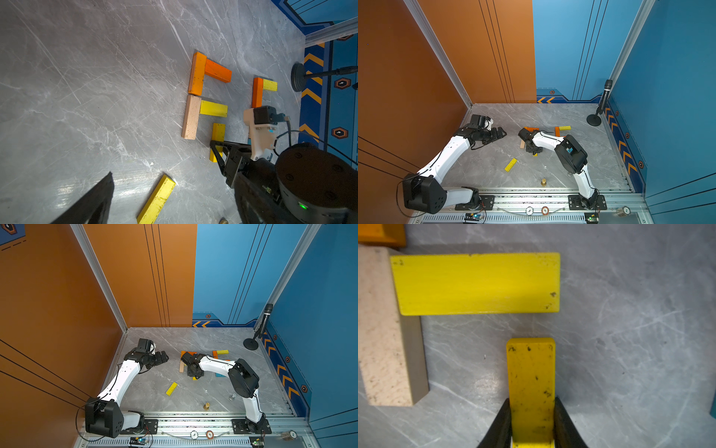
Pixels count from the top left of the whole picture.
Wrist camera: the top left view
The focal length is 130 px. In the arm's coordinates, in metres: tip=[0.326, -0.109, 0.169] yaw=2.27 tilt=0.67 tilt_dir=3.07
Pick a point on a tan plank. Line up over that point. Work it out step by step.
Tan plank: at (190, 117)
Spot straight below the gripper: (134, 139)
Gap right in the picture ≈ 0.115 m
Gap up in the picture ≈ 0.035 m
Picture right, in the arm's axes = (cos(yaw), sin(yaw)) = (cos(2.27), sin(2.27)) = (-0.644, 0.765)
Picture up, in the arm's axes = (-sin(yaw), cos(yaw)) = (-0.765, -0.644)
Move = gap right × picture right + gap up × picture up = 0.115 × (-0.644, 0.765) + 0.035 × (-0.765, -0.644) = (-0.101, 0.065) m
Target = tip + move = (0.326, -0.109) + (-0.101, 0.065) = (0.225, -0.044) m
Length of the move = √((-0.101)² + 0.065²) = 0.120 m
Lined up already (within 0.02 m)? 0.120 ≥ 0.02, so no
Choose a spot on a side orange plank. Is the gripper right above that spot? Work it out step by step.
Side orange plank: at (196, 73)
Spot straight below the gripper: (134, 139)
Gap right in the picture ≈ 0.130 m
Gap up in the picture ≈ 0.125 m
Picture right, in the arm's axes = (cos(yaw), sin(yaw)) = (cos(2.27), sin(2.27)) = (-0.644, 0.765)
Picture up, in the arm's axes = (-sin(yaw), cos(yaw)) = (-0.765, -0.644)
Move = gap right × picture right + gap up × picture up = 0.130 × (-0.644, 0.765) + 0.125 × (-0.765, -0.644) = (-0.179, 0.019) m
Target = tip + move = (0.326, -0.109) + (-0.179, 0.019) = (0.147, -0.090) m
Length of the move = √((-0.179)² + 0.019²) = 0.180 m
Lined up (within 0.02 m)? 0.180 ≥ 0.02, so no
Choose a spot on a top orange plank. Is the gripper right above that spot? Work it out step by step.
Top orange plank: at (217, 71)
Spot straight below the gripper: (134, 139)
Gap right in the picture ≈ 0.195 m
Gap up in the picture ≈ 0.138 m
Picture right, in the arm's axes = (cos(yaw), sin(yaw)) = (cos(2.27), sin(2.27)) = (-0.644, 0.765)
Picture up, in the arm's axes = (-sin(yaw), cos(yaw)) = (-0.765, -0.644)
Move = gap right × picture right + gap up × picture up = 0.195 × (-0.644, 0.765) + 0.138 × (-0.765, -0.644) = (-0.231, 0.060) m
Target = tip + move = (0.326, -0.109) + (-0.231, 0.060) = (0.095, -0.049) m
Length of the move = √((-0.231)² + 0.060²) = 0.239 m
Lined up (within 0.02 m)? 0.239 ≥ 0.02, so no
